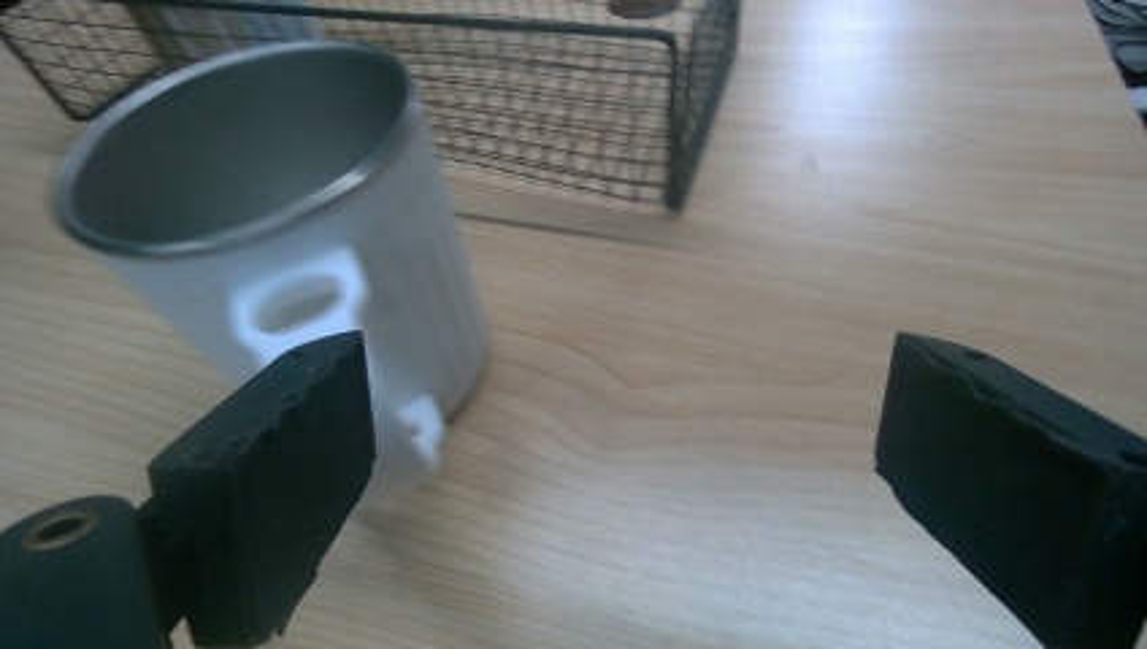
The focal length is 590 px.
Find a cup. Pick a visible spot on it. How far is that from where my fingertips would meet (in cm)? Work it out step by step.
Where the fingertips would meet: pixel (619, 358), depth ~ 11.2 cm
Cup: pixel (252, 196), depth ~ 18.3 cm
Ahead = object depth - fingertip depth = 18.3 - 11.2 = 7.1 cm
Right of the fingertips ~ -10.9 cm
Down from the fingertips ~ -4.7 cm
Distance = sqrt(ahead**2 + right**2 + down**2) = sqrt(7.1**2 + (-10.9)**2 + (-4.7)**2) = 13.8 cm
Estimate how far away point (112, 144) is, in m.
0.151
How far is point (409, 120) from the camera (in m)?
0.135
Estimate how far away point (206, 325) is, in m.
0.132
